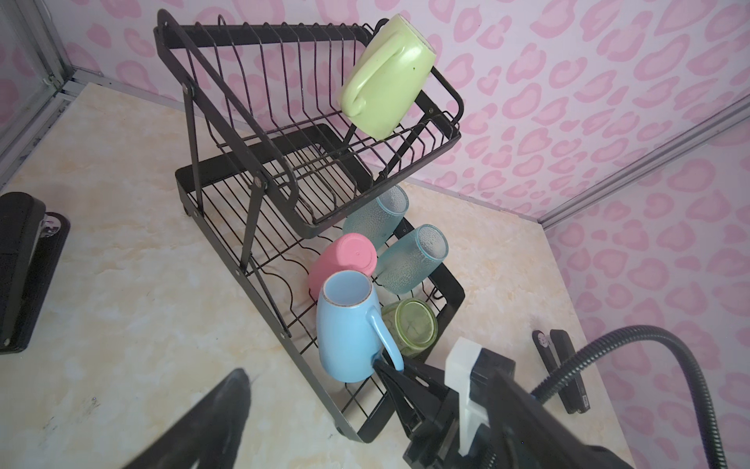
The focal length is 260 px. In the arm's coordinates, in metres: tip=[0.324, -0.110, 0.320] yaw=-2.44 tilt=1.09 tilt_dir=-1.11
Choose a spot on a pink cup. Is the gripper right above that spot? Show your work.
Pink cup: at (350, 255)
Spot straight below the gripper: (260, 406)
Error right in the picture ≈ 0.063 m
Error up in the picture ≈ 0.151 m
Picture right, in the arm's axes = (cos(yaw), sin(yaw)) = (cos(-2.44), sin(-2.44)) = (-0.764, -0.645)
Picture up, in the arm's axes = (-sin(yaw), cos(yaw)) = (0.645, -0.764)
Move = error right · picture right + error up · picture up = 0.063 · (-0.764, -0.645) + 0.151 · (0.645, -0.764) = (0.049, -0.156) m
Goal = tip + move = (0.324, -0.110) + (0.049, -0.156) = (0.373, -0.266) m
Length of the move = √(0.049² + (-0.156)²) = 0.164 m
Lined up (within 0.02 m)? 0.164 ≥ 0.02, so no
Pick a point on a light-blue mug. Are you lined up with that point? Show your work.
Light-blue mug: at (352, 331)
Spot straight below the gripper: (260, 406)
Error right in the picture ≈ 0.062 m
Error up in the picture ≈ 0.060 m
Picture right, in the arm's axes = (cos(yaw), sin(yaw)) = (cos(-2.44), sin(-2.44)) = (-0.764, -0.645)
Picture up, in the arm's axes = (-sin(yaw), cos(yaw)) = (0.645, -0.764)
Move = error right · picture right + error up · picture up = 0.062 · (-0.764, -0.645) + 0.060 · (0.645, -0.764) = (-0.009, -0.086) m
Goal = tip + move = (0.324, -0.110) + (-0.009, -0.086) = (0.315, -0.196) m
Length of the move = √((-0.009)² + (-0.086)²) = 0.086 m
Lined up (within 0.02 m)? 0.086 ≥ 0.02, so no
